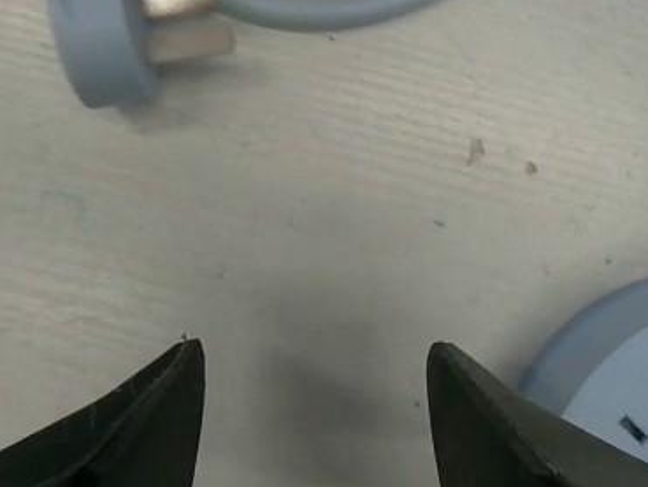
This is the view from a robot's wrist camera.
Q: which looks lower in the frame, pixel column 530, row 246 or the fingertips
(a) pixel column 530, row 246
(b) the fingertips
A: (b)
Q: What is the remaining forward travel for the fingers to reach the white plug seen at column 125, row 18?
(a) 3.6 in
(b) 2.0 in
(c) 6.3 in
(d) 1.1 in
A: (b)
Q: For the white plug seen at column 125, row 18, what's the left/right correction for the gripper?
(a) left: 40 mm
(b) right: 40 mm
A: (a)
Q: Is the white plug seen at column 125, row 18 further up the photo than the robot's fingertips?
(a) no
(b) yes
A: (b)
